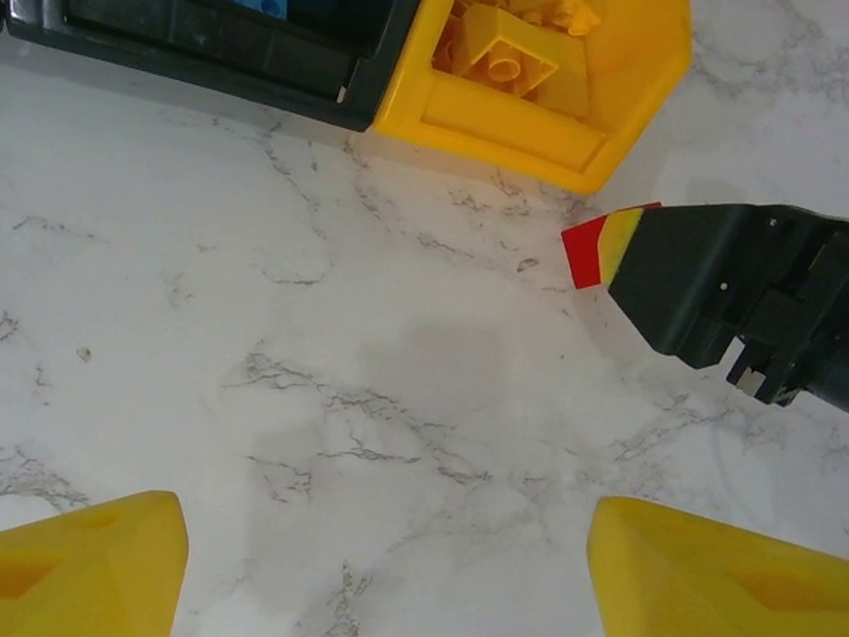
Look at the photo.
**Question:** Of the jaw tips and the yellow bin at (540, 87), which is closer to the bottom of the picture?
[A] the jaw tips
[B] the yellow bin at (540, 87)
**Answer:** A

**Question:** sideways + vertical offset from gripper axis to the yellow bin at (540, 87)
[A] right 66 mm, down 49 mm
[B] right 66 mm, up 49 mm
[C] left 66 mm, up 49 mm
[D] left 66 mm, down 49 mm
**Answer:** B

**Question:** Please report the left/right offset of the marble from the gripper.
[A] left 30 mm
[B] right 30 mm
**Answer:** A

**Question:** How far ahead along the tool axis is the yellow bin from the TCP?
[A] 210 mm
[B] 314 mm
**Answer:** A

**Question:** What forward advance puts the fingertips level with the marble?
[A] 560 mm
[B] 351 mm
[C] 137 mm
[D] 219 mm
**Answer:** C

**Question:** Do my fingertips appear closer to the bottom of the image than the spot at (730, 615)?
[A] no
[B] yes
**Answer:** A

